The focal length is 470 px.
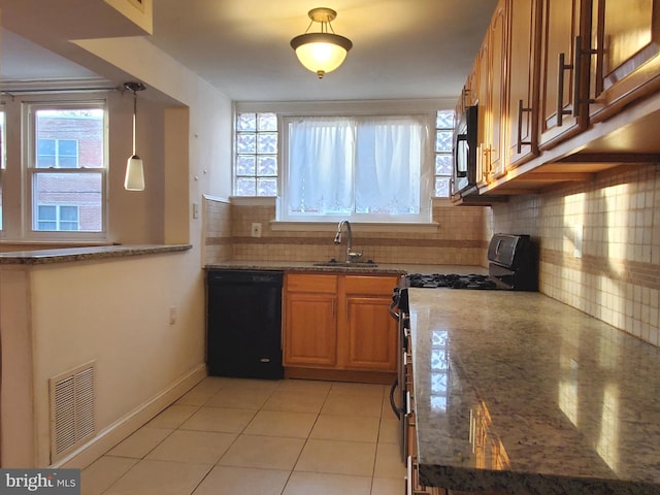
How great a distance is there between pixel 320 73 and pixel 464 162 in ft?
2.95

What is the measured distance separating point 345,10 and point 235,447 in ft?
7.57

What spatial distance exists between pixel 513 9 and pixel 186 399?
2901 mm

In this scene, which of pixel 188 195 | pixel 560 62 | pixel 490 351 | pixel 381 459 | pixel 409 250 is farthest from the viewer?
pixel 409 250

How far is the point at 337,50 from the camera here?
7.78ft

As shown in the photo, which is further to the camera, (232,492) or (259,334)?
(259,334)

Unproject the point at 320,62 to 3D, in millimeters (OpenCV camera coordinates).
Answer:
(-50, -938, 2396)

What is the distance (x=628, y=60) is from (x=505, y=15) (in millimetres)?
1144

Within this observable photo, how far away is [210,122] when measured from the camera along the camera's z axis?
367 centimetres

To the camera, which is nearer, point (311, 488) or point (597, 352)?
point (597, 352)

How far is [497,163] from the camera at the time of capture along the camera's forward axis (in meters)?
1.84

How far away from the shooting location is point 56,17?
5.65 ft

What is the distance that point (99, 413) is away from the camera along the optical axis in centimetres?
238

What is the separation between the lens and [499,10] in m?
1.89

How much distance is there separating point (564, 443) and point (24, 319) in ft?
6.72

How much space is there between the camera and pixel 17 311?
1958 mm

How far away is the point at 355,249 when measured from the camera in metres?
4.05

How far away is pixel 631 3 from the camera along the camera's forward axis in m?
0.81

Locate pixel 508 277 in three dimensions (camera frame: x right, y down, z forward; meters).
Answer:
(0.93, 0.16, 2.46)

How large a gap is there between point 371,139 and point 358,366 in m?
1.88

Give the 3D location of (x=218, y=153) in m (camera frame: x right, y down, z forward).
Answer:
(-0.91, -0.77, 3.84)

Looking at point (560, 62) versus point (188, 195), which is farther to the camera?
point (188, 195)

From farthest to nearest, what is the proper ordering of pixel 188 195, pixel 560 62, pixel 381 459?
pixel 188 195
pixel 381 459
pixel 560 62
